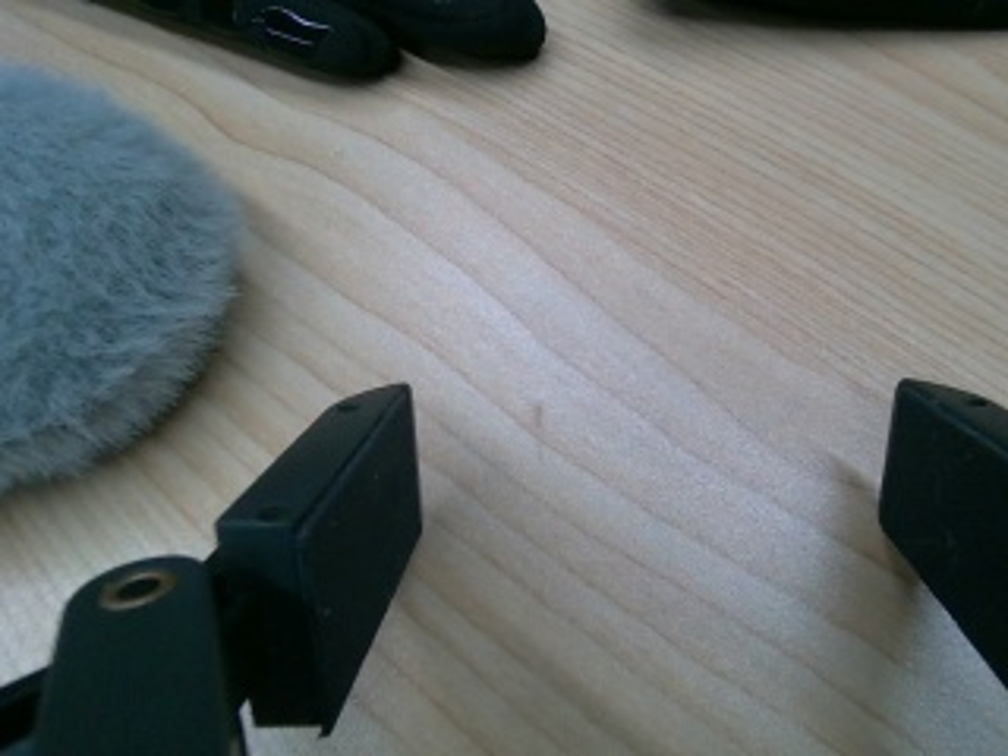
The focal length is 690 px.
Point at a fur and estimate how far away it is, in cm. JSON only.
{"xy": [80, 215], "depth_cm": 10.2}
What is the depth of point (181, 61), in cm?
16.0
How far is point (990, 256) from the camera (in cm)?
13.0
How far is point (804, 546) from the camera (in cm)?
10.3
